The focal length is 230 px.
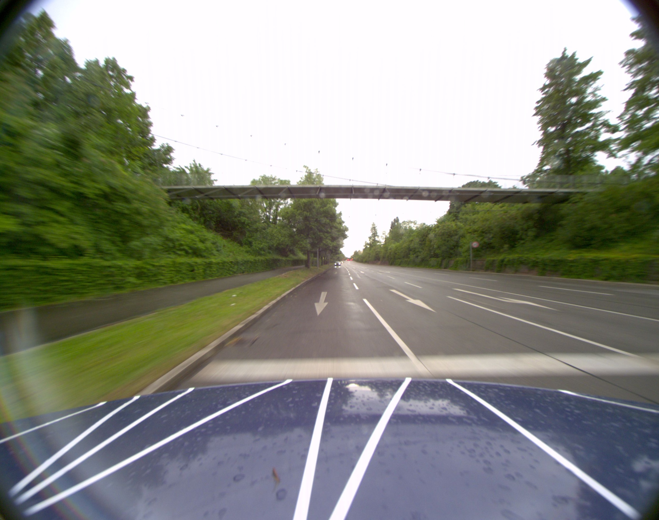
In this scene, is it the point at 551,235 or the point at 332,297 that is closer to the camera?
the point at 332,297

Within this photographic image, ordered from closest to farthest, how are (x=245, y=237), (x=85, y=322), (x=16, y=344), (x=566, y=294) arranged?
(x=16, y=344)
(x=85, y=322)
(x=566, y=294)
(x=245, y=237)

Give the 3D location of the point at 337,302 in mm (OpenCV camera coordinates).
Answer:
(259, 1627, 9563)

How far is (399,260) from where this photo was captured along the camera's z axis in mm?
50395

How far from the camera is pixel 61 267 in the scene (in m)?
7.22

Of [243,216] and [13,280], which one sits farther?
[243,216]

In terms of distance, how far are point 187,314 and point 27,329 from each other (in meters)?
2.98

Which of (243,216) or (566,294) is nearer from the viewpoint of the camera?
(566,294)

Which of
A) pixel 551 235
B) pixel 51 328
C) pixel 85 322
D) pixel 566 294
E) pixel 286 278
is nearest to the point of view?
pixel 51 328

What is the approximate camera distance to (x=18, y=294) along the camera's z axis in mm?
6145

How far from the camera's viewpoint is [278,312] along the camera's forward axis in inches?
301

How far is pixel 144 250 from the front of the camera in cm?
1118

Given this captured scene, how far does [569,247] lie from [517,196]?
16.3 ft

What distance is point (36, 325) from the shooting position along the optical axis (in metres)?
5.28

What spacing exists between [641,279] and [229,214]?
3210 cm

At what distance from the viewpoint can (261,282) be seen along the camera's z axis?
1353 cm

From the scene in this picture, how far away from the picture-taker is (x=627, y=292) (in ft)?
34.1

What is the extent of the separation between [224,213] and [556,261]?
30325mm

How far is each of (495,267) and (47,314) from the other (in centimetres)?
2694

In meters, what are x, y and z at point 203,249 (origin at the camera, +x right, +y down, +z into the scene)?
(-8.03, -0.84, 14.59)

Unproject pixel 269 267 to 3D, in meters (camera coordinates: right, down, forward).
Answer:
(-6.65, 0.57, 25.14)

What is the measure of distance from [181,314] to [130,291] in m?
5.02

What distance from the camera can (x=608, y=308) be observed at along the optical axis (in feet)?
24.4
